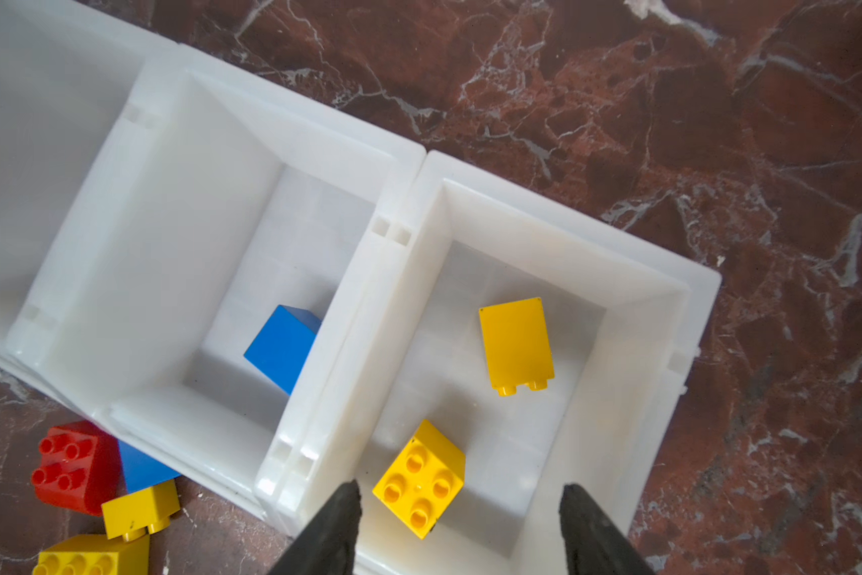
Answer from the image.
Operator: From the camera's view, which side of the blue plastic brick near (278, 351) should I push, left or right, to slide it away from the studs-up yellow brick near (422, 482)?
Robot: Right.
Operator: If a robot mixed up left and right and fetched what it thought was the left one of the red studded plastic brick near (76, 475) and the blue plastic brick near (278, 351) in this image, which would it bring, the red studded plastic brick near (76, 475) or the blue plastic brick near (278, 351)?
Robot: The blue plastic brick.
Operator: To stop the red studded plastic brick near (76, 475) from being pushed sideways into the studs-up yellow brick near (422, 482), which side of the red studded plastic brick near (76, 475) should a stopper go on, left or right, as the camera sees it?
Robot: Right.
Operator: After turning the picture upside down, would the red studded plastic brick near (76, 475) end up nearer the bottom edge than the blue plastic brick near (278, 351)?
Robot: No.
